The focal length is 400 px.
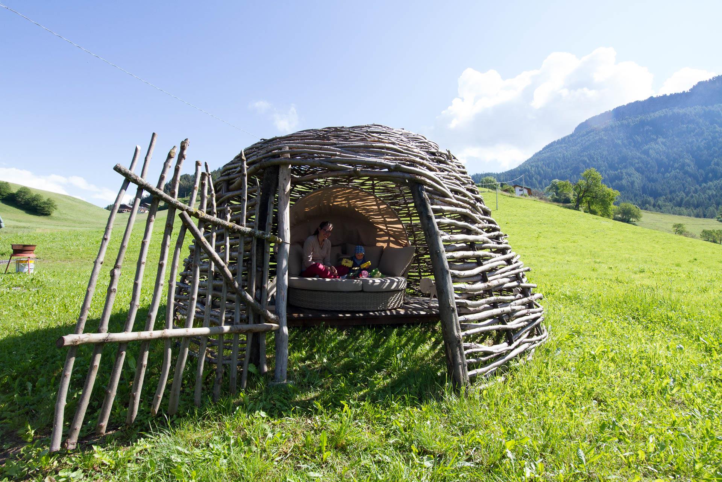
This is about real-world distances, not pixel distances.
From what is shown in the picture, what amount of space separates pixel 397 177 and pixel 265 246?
1.48 meters

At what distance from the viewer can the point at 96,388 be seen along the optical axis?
11.5ft

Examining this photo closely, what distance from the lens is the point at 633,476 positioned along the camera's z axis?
97.8 inches

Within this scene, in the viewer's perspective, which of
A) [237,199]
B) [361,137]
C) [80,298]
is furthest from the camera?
[80,298]

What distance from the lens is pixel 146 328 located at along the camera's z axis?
2594 mm

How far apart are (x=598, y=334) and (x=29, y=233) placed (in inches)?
980

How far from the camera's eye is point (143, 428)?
9.62ft

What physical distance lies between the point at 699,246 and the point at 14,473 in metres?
29.0

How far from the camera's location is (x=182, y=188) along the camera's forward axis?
38.1 metres

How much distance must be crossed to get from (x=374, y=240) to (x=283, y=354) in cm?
408

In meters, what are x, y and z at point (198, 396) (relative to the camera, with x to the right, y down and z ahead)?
(-1.28, 1.23, 3.13)

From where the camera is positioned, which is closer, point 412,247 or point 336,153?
point 336,153

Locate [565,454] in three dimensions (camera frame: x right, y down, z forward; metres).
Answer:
(1.35, 1.42, 2.63)

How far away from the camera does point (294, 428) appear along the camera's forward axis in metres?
2.97

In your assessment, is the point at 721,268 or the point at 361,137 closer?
the point at 361,137

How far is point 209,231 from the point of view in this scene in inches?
133

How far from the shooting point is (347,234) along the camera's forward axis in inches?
297

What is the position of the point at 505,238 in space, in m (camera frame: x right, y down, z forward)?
(1.94, -0.03, 5.32)

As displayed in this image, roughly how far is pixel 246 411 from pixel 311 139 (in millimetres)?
2841

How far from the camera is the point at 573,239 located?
2123cm

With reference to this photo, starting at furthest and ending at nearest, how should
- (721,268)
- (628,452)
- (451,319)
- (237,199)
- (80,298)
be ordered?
1. (721,268)
2. (80,298)
3. (237,199)
4. (451,319)
5. (628,452)

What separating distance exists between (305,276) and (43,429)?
3358 mm

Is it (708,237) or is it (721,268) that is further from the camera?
(708,237)
